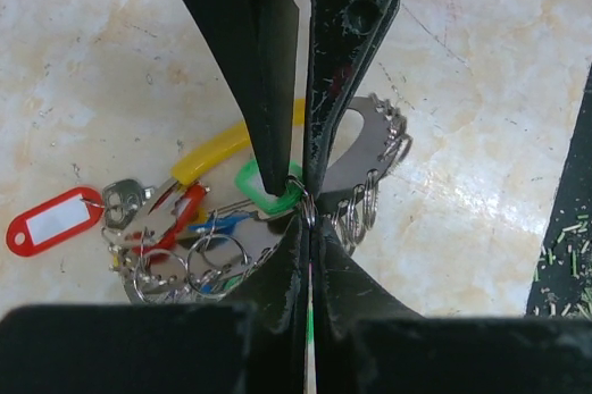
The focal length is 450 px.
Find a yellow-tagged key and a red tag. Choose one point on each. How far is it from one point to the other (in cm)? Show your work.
Yellow-tagged key: at (232, 140), depth ≈ 22.6 cm
Red tag: at (58, 219), depth ≈ 21.7 cm
Gap across the image ≈ 9.3 cm
Depth gap = 22.6 − 21.7 = 0.9 cm
Distance = √(gap across the image² + depth gap²) = √(9.3² + 0.9²) = 9.3 cm
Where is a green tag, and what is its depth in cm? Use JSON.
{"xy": [277, 204], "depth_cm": 16.5}
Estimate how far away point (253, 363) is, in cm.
4.1
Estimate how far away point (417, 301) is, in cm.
20.8
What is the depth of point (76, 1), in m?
0.253
